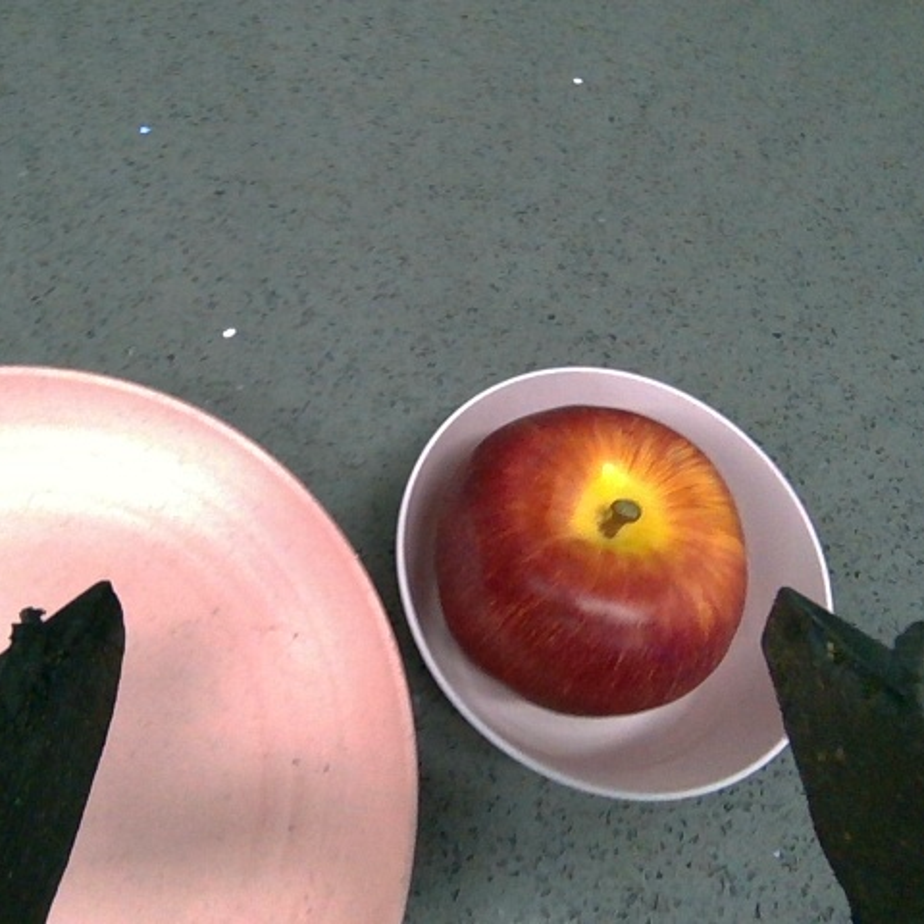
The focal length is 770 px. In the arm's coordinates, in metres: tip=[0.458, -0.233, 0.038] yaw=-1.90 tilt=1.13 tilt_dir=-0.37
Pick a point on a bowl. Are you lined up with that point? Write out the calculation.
Bowl: at (695, 745)
Where the gripper would land if it went straight down: (364, 800)
Gap right in the picture ≈ 0.085 m
Gap up in the picture ≈ 0.012 m
Picture right, in the arm's axes = (cos(yaw), sin(yaw)) = (cos(-1.90), sin(-1.90)) = (-0.323, -0.946)
Picture up, in the arm's axes = (-sin(yaw), cos(yaw)) = (0.946, -0.323)
Move = gap right * picture right + gap up * picture up = 0.085 * (-0.323, -0.946) + 0.012 * (0.946, -0.323) = (-0.016, -0.084) m
New position = tip + move = (0.458, -0.233) + (-0.016, -0.084) = (0.442, -0.317) m
Length of the move = sqrt((-0.016)^2 + (-0.084)^2) = 0.086 m
Lined up (within 0.02 m)? 0.086 >= 0.02, so no
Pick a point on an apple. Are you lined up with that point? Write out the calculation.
Apple: at (591, 566)
Where the gripper would land if it went straight down: (364, 800)
Gap right in the picture ≈ 0.046 m
Gap up in the picture ≈ 0.039 m
Picture right, in the arm's axes = (cos(yaw), sin(yaw)) = (cos(-1.90), sin(-1.90)) = (-0.323, -0.946)
Picture up, in the arm's axes = (-sin(yaw), cos(yaw)) = (0.946, -0.323)
Move = gap right * picture right + gap up * picture up = 0.046 * (-0.323, -0.946) + 0.039 * (0.946, -0.323) = (0.022, -0.056) m
New position = tip + move = (0.458, -0.233) + (0.022, -0.056) = (0.480, -0.289) m
Length of the move = sqrt(0.022^2 + (-0.056)^2) = 0.060 m
Lined up (within 0.02 m)? 0.060 >= 0.02, so no
